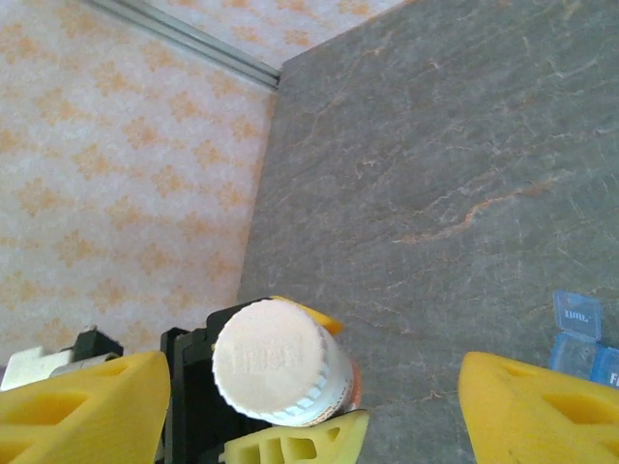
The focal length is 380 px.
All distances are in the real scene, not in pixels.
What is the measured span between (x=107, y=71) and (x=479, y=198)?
605mm

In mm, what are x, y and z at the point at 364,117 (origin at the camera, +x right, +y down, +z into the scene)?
(71, -155, 525)

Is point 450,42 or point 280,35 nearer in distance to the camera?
point 450,42

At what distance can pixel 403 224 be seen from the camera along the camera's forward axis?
440 millimetres

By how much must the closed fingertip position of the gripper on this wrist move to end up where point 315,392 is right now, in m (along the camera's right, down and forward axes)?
(0.000, 0.022, 0.037)

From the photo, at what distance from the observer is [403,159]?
45.6 cm

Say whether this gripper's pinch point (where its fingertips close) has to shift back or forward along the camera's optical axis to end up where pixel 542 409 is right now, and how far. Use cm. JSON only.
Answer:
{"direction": "back", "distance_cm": 2.9}

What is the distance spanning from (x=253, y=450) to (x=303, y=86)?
24.09 inches

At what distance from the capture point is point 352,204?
51.5 centimetres

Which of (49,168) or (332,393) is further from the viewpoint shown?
(49,168)

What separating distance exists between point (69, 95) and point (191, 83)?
20.2 cm

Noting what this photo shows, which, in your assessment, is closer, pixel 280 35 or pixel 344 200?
pixel 344 200

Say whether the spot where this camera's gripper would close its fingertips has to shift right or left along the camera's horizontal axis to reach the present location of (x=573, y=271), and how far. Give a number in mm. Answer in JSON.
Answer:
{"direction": "right", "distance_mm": 207}

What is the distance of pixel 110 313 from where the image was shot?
25.30 inches

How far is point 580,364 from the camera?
0.267 metres

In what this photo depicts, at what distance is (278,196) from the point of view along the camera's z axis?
0.671 meters

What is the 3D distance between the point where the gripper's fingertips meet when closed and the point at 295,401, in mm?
40

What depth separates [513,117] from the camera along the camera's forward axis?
14.11 inches

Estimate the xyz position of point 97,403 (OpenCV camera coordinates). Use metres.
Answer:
(-0.038, 0.031, 0.065)

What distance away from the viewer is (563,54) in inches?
13.08

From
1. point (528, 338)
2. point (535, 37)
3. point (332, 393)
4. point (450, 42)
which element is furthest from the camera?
point (450, 42)

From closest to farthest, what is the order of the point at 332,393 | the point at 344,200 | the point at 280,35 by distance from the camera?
the point at 332,393, the point at 344,200, the point at 280,35

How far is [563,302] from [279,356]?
0.231 meters

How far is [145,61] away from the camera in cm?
65.1

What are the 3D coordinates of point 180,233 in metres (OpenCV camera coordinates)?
(-0.249, 0.009, 0.707)

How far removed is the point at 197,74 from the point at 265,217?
29.8cm

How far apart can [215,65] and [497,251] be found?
620 millimetres
